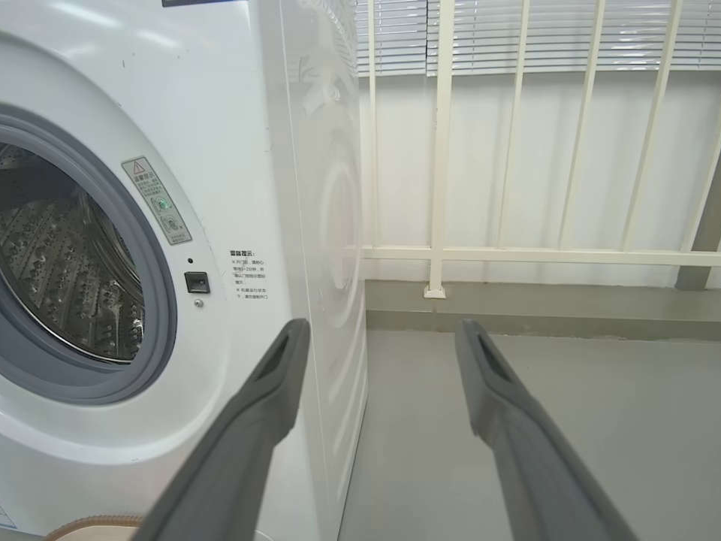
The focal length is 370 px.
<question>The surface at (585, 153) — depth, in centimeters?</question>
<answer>106.0</answer>
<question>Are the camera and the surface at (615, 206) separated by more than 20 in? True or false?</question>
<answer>true</answer>
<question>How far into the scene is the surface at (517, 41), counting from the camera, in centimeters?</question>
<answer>94.9</answer>
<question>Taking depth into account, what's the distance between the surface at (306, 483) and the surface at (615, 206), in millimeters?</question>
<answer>1176</answer>
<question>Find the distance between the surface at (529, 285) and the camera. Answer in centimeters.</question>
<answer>125.3</answer>
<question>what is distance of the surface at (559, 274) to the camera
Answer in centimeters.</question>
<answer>122.8</answer>
